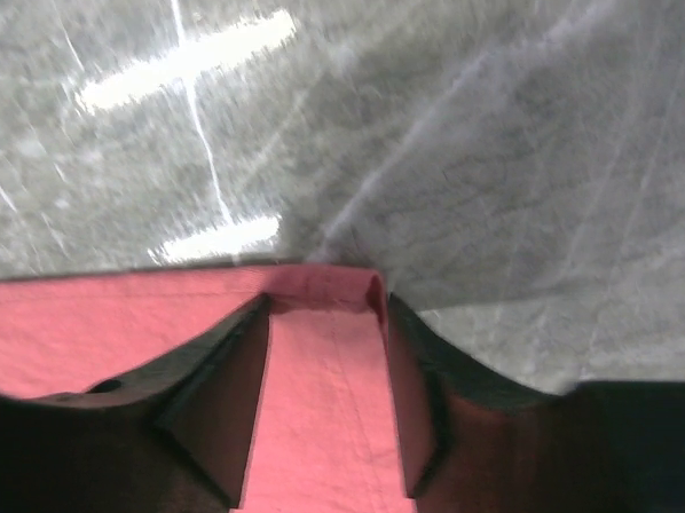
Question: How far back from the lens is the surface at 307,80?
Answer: 11.8 cm

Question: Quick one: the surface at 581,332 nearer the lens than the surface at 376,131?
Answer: No

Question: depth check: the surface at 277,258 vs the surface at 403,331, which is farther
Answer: The surface at 277,258

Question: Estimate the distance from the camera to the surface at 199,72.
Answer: 12.0 cm

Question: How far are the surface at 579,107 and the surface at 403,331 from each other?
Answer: 7.3 cm

